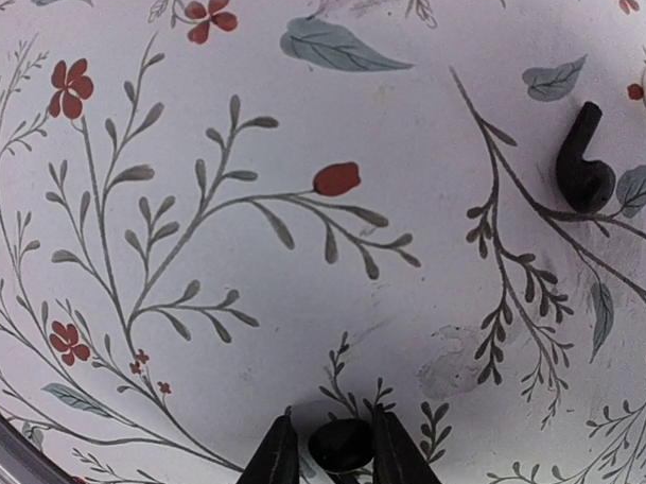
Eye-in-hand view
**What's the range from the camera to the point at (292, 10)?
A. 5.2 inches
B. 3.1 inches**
B

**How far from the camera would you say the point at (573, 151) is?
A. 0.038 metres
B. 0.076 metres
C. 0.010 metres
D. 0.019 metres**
B

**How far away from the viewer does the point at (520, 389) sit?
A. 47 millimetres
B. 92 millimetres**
B

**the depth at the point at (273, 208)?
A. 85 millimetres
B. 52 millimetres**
A

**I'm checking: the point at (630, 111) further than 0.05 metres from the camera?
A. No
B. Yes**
B

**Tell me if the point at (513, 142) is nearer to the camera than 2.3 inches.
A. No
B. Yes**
A

